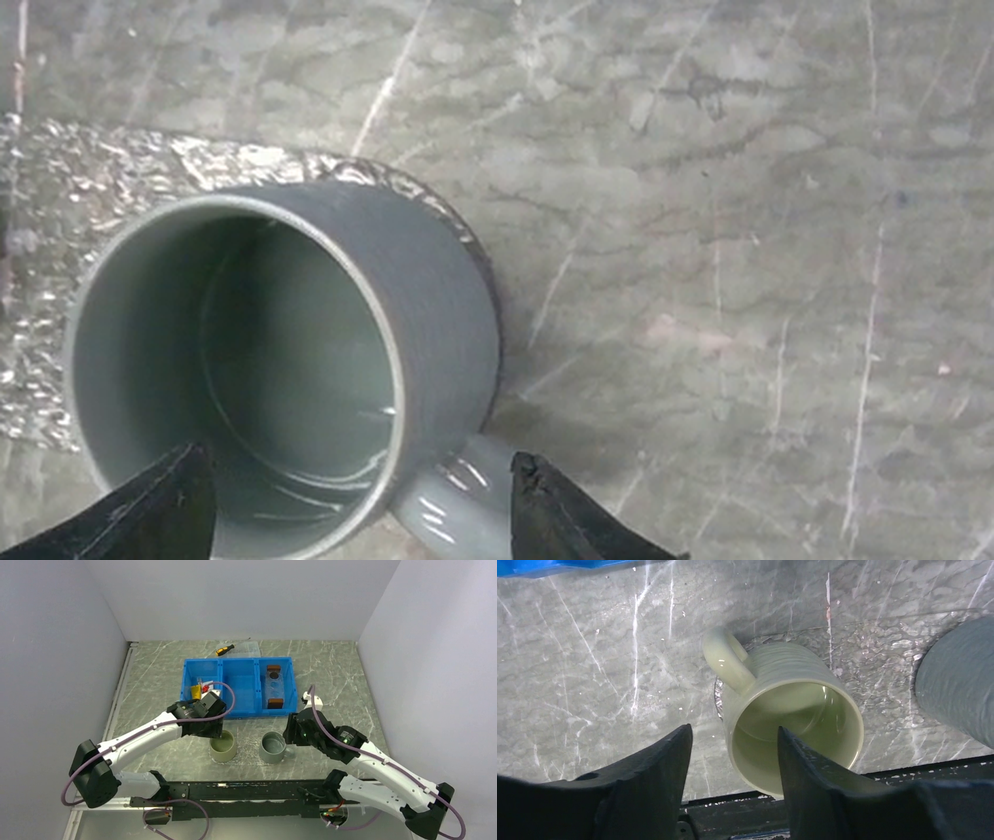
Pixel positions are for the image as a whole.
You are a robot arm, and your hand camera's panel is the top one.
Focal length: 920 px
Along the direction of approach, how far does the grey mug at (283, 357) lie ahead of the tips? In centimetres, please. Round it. 11 cm along the approach axis.
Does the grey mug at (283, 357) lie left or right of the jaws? Should be left.
